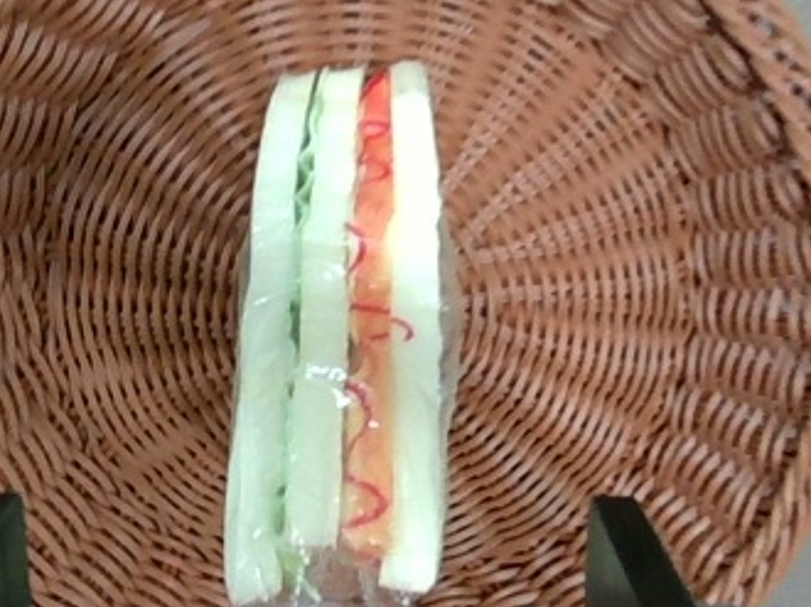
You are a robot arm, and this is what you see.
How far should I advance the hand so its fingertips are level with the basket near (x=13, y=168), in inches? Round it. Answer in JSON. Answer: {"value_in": 6}
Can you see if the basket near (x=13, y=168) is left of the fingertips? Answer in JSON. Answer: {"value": true}
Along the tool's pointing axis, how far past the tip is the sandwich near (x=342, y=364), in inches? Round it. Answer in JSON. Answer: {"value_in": 3}
